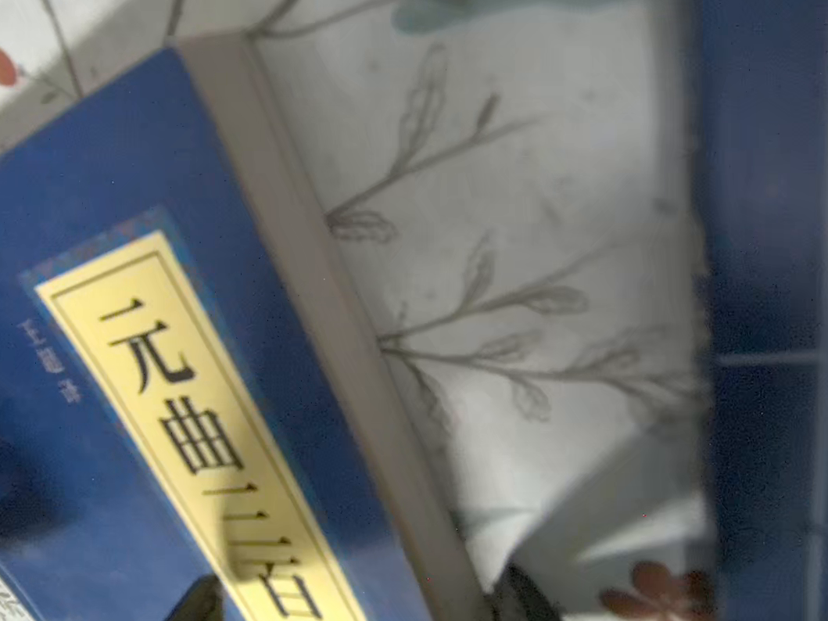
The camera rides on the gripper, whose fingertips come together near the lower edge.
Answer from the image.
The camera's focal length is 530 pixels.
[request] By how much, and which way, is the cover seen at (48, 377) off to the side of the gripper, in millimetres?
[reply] Left: 55 millimetres.
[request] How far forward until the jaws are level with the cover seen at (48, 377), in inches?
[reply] Approx. 0.5 inches.
